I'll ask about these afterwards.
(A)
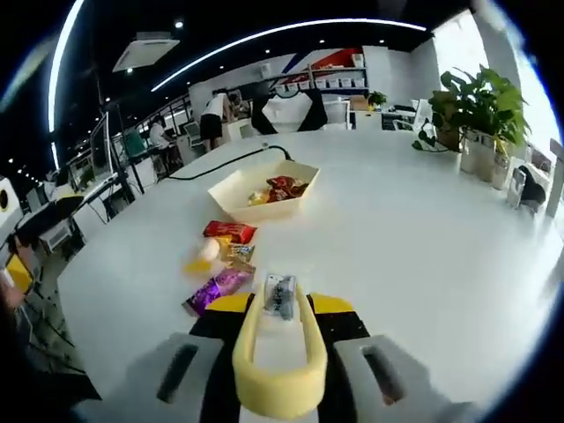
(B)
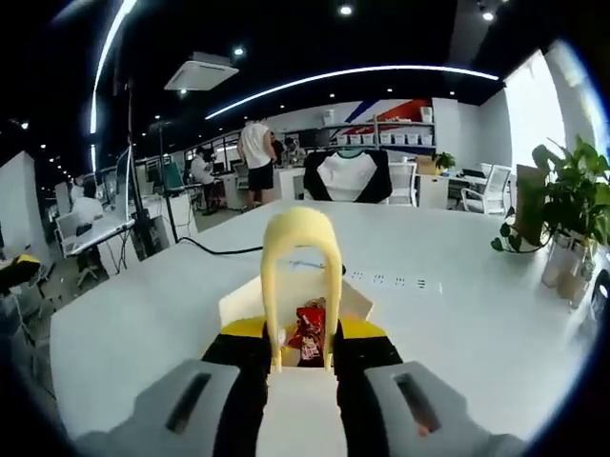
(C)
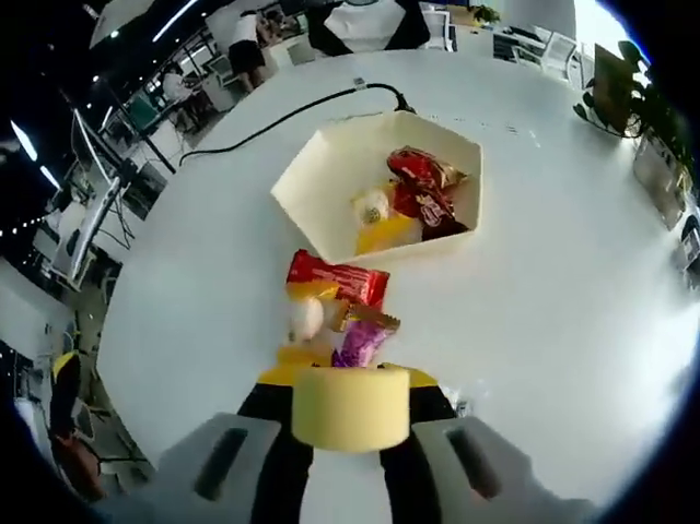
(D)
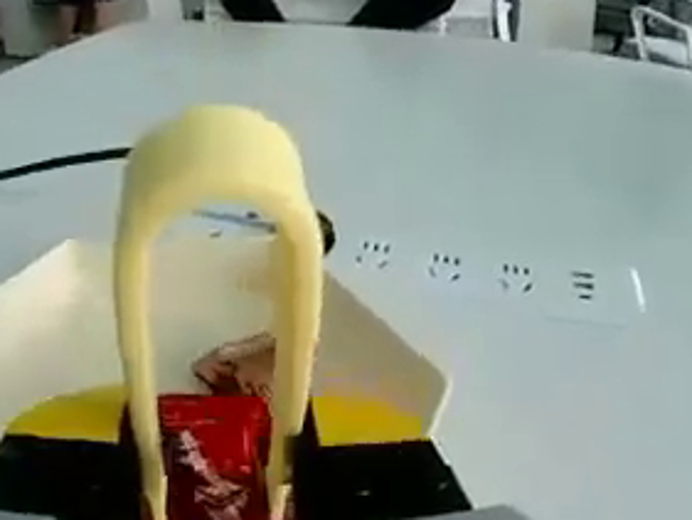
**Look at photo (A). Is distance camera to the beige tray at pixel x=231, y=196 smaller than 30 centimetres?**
no

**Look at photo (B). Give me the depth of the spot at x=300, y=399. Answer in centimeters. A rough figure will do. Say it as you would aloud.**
fifteen centimetres

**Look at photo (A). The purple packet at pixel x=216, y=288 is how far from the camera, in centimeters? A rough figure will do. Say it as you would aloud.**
seventeen centimetres

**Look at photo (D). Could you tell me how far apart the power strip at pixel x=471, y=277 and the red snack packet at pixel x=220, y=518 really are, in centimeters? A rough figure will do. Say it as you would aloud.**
nineteen centimetres

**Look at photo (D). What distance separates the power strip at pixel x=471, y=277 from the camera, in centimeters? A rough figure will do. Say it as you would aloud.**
twenty-eight centimetres

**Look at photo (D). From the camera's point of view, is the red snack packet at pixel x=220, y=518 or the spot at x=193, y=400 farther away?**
the spot at x=193, y=400

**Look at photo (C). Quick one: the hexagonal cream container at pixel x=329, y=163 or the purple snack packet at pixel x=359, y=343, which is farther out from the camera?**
the hexagonal cream container

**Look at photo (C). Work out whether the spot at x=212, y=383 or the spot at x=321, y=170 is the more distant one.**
the spot at x=321, y=170

